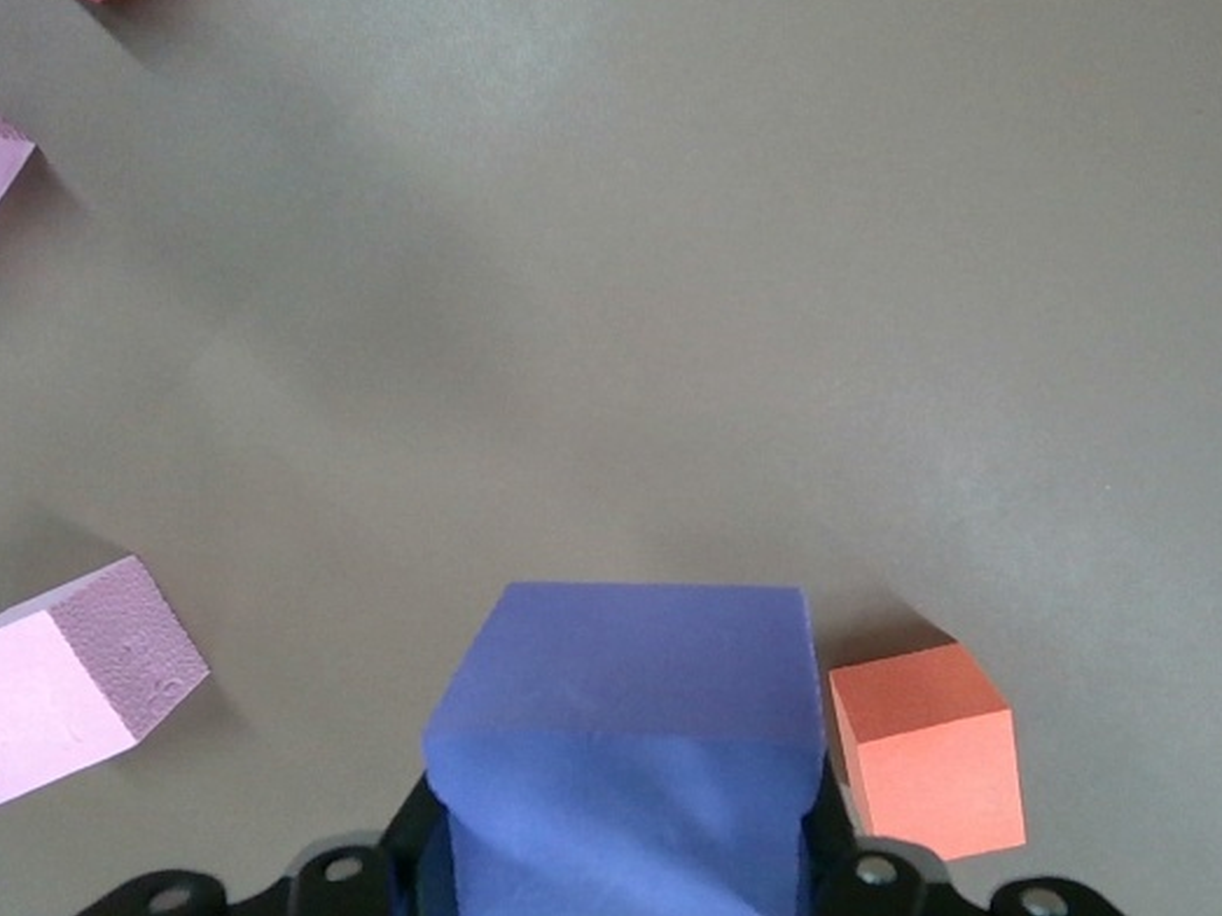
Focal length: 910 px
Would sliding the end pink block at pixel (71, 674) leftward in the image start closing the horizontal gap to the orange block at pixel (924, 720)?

No

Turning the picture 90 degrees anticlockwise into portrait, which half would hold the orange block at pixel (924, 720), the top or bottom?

Top

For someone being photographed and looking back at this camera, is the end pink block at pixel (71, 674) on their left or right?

Right

